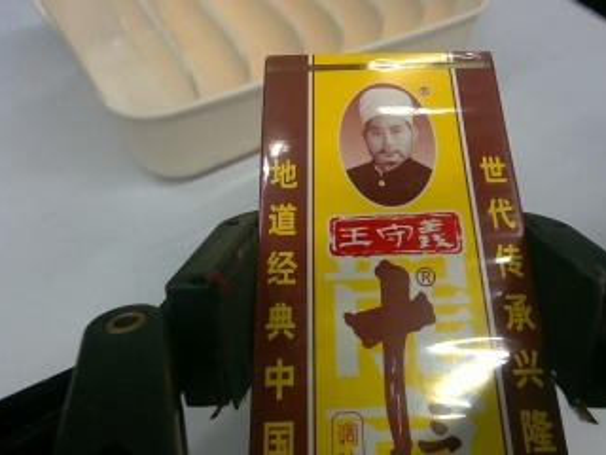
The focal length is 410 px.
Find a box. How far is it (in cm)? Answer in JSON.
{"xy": [398, 325], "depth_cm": 7.5}
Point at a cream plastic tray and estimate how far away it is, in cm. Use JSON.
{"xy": [169, 54], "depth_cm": 18.2}
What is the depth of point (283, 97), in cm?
9.1
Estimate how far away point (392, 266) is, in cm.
7.8
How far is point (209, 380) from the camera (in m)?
0.07
